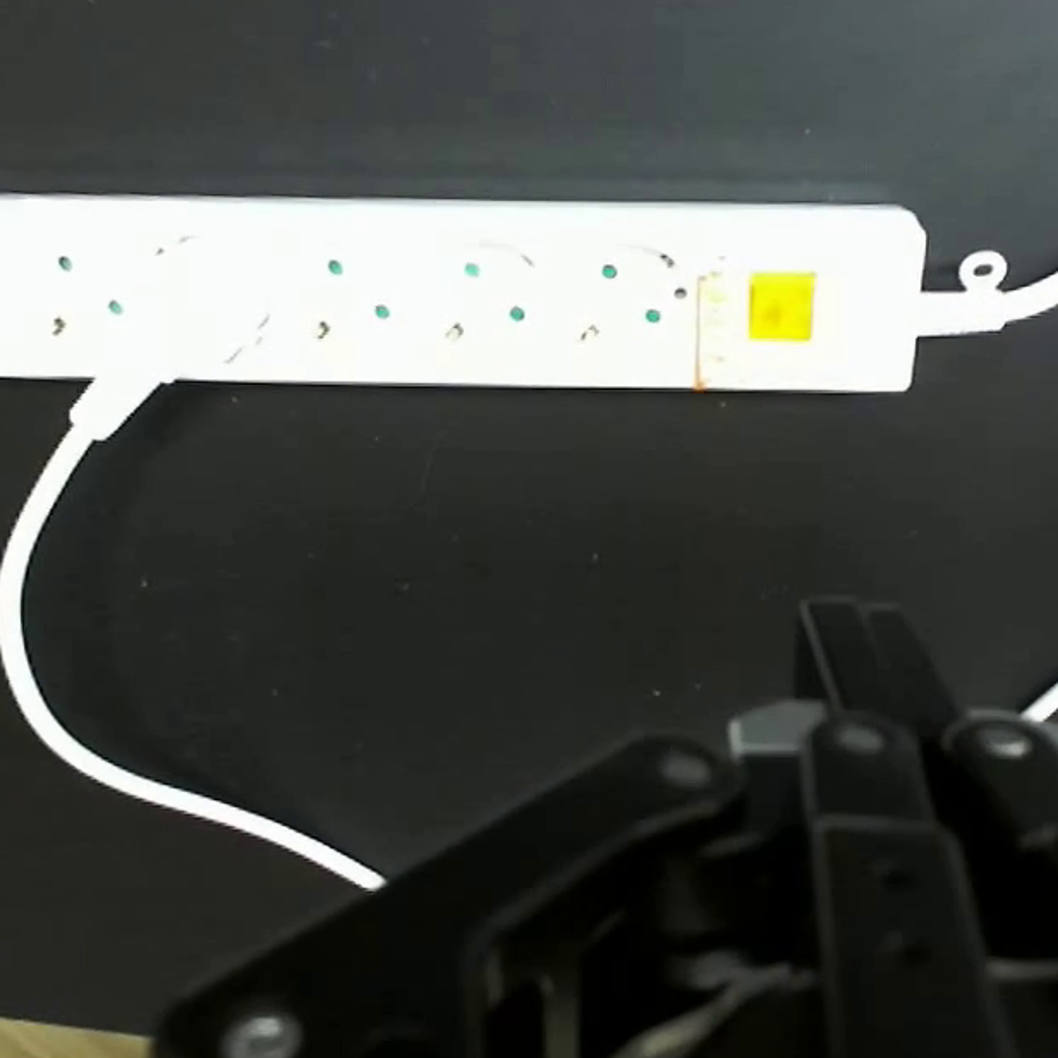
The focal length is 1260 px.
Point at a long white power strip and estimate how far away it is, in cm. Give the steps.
Position in the image: (411, 292)
Endpoints: (371, 381), (374, 201)
Span in pixels = sqrt((374 - 371)^2 + (381 - 201)^2) = 180 px
Physical span ≈ 5.5 cm
Distance = focal length * physical span / span in pixels = 1260 * 5.5 / 180 = 38.5 cm
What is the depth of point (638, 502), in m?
0.438
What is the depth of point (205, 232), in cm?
37.8
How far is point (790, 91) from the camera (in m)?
0.380
